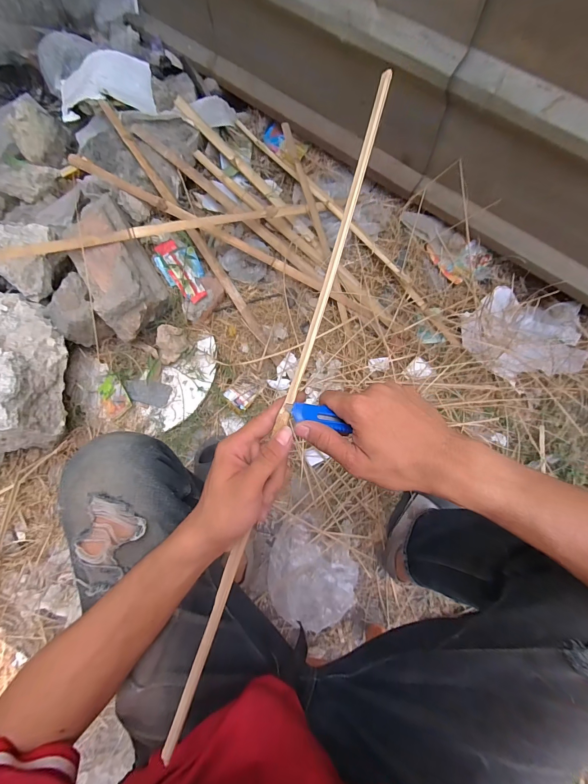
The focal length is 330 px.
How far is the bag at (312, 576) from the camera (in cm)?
72.0
